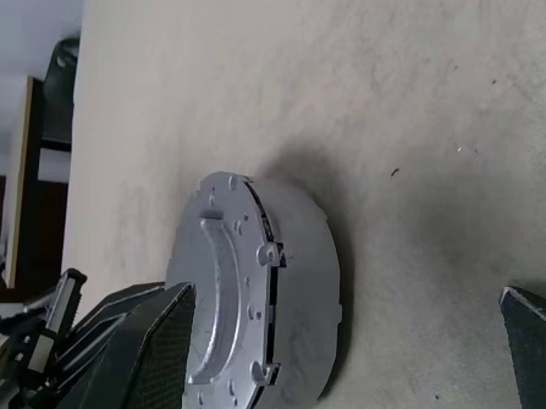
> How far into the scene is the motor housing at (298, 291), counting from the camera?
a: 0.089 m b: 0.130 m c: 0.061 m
b
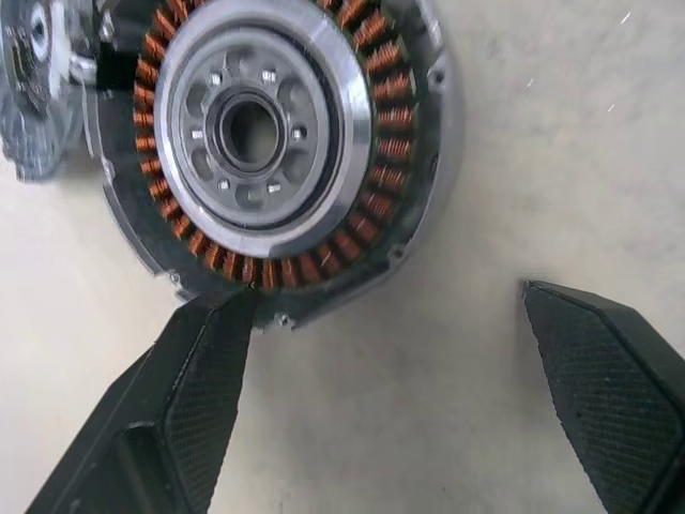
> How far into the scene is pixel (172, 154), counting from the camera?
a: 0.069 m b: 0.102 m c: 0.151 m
b
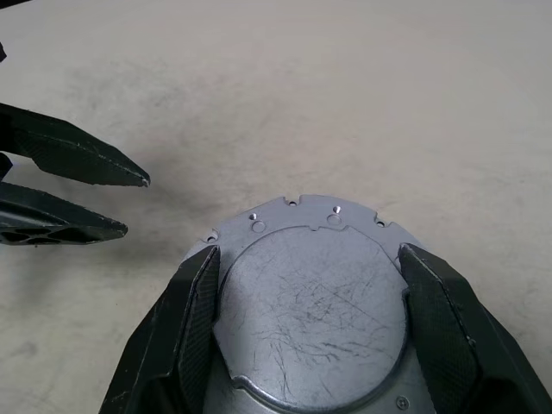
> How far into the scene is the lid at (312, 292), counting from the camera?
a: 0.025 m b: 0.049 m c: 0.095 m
c
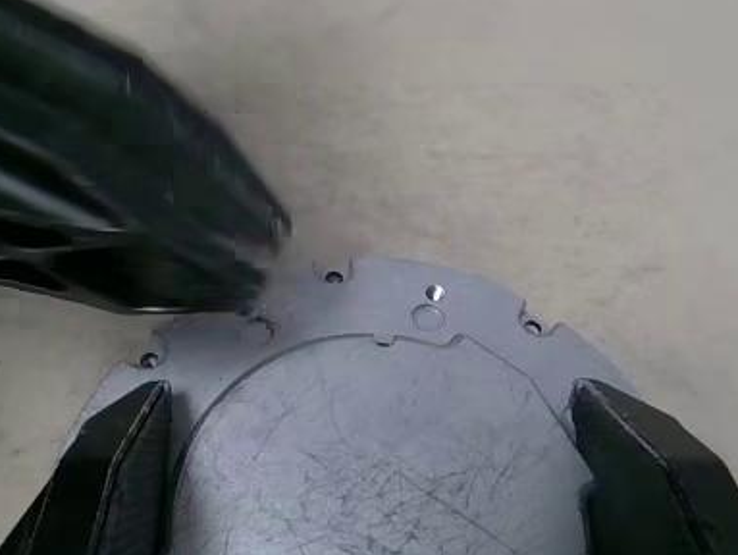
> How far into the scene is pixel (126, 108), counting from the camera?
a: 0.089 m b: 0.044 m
a
